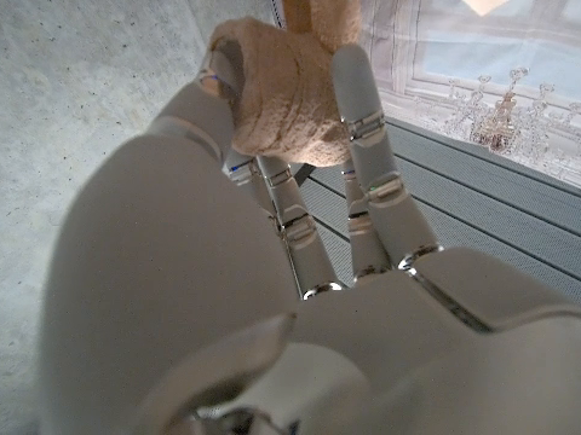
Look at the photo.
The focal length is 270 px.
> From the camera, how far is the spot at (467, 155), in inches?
56.9 inches.
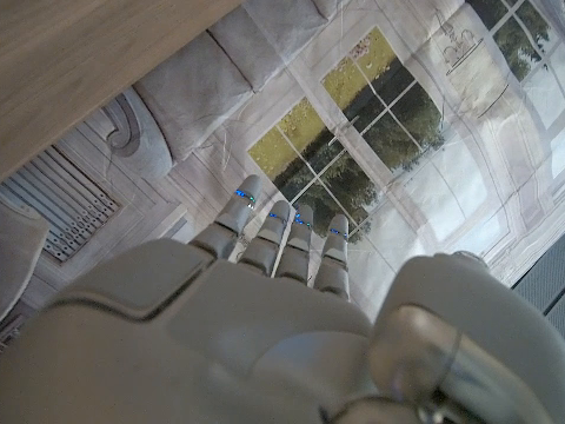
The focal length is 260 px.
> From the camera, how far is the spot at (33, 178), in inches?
18.5 inches.
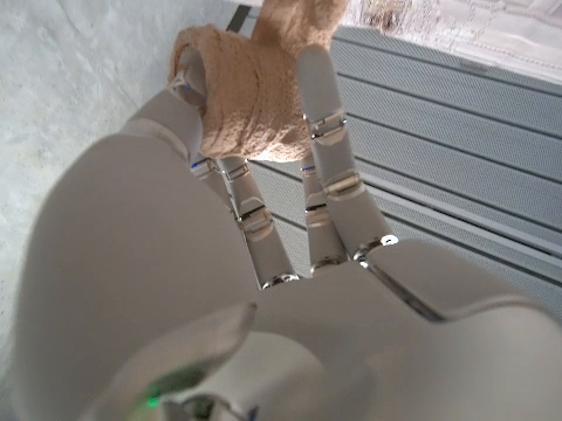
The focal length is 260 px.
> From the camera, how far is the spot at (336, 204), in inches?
4.3 inches.
